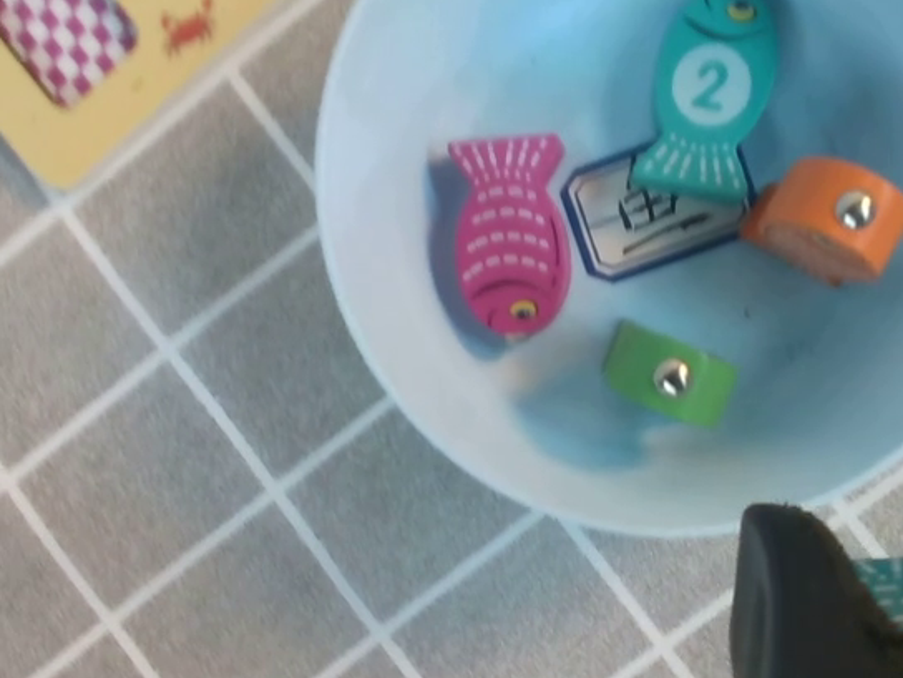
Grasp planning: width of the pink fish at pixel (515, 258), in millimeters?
roughly 22 mm

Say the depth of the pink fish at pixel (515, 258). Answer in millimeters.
roughly 203 mm

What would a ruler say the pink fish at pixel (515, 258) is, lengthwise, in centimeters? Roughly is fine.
roughly 4 cm

